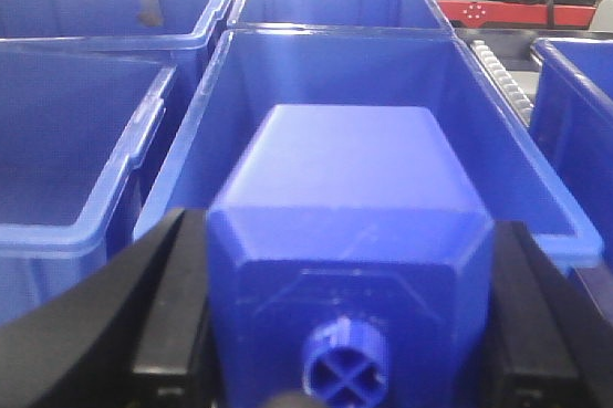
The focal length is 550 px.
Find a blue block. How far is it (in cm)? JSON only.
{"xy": [350, 226], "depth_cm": 7.9}
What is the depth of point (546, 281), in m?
0.094
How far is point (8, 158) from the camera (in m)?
0.700
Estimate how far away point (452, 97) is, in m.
0.752
